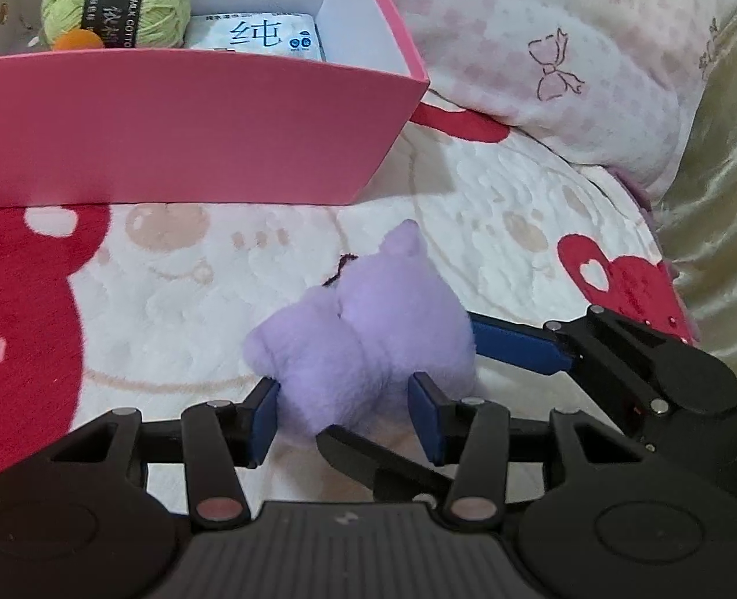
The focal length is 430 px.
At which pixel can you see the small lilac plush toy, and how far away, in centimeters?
[368, 342], 15.6 centimeters

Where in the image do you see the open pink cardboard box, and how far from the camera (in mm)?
(153, 127), 170 mm

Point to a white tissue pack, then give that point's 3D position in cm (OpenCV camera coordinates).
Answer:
[261,34], at (-8.1, -20.4, 28.3)

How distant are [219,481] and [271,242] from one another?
18.6 cm

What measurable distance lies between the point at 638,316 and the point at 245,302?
1.077ft

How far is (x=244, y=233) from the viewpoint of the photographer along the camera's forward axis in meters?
0.237

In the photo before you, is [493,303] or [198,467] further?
[493,303]

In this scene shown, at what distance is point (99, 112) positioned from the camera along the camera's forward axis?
5.91 inches

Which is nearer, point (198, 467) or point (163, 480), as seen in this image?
point (198, 467)

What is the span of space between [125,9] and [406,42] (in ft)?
0.615

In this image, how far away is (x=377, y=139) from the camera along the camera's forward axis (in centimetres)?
22.0

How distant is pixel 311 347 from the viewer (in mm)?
146

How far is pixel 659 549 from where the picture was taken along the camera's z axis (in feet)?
0.150

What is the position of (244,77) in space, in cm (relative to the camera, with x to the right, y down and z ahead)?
(-5.1, -9.2, 15.9)

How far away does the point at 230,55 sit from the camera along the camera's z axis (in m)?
0.146

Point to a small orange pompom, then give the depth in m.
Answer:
(78,40), 0.191 m

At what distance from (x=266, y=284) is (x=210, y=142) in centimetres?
8.0

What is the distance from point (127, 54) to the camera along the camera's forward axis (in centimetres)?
12.9

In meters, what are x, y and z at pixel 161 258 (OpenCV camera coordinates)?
(-0.109, -0.021, 0.211)

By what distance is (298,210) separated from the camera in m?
0.258

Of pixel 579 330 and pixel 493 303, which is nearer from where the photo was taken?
pixel 579 330

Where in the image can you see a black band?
(118, 5)
